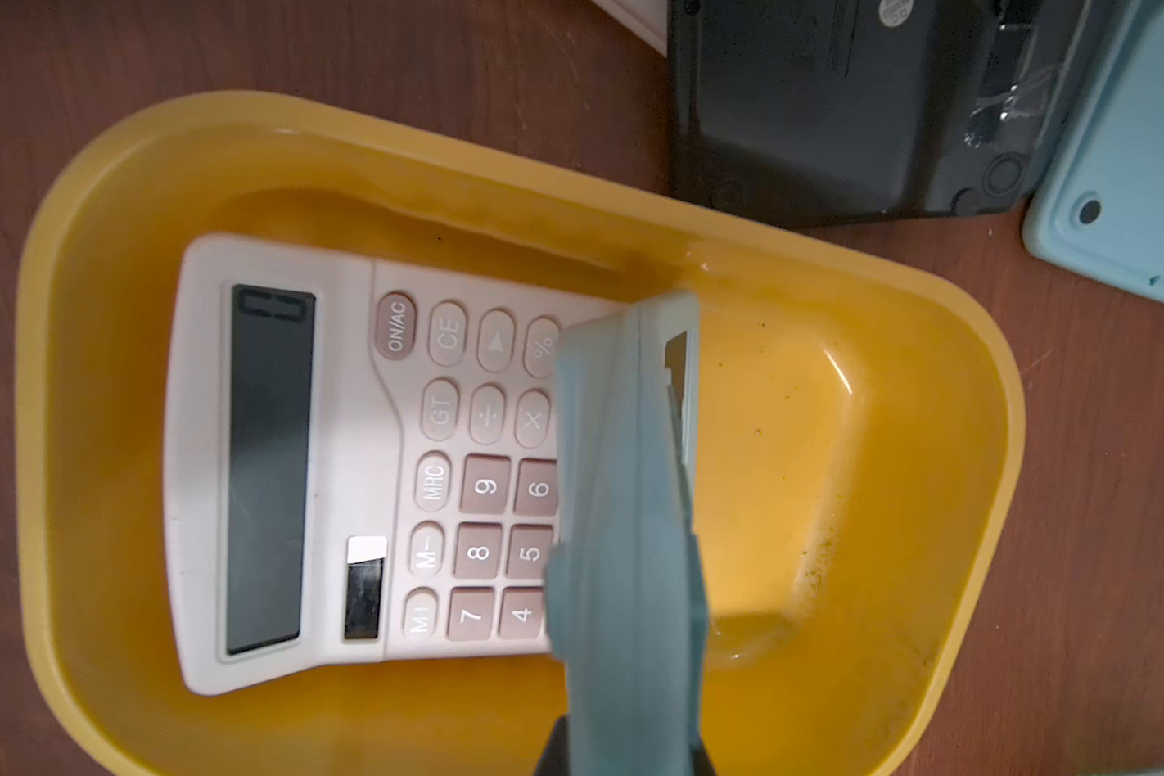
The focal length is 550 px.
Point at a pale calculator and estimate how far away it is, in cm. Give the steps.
Position in the image: (360, 472)
Endpoints: (341, 662), (406, 265)
Size in the image = √((406 − 341)² + (662 − 265)²) = 402 px
Actual size ≈ 11.7 cm
Distance from the camera = focal length × actual size ÷ size in the image = 550 × 11.7 ÷ 402 = 16.0 cm
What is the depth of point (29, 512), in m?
0.12
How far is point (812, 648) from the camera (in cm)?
22.8
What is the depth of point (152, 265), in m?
0.14
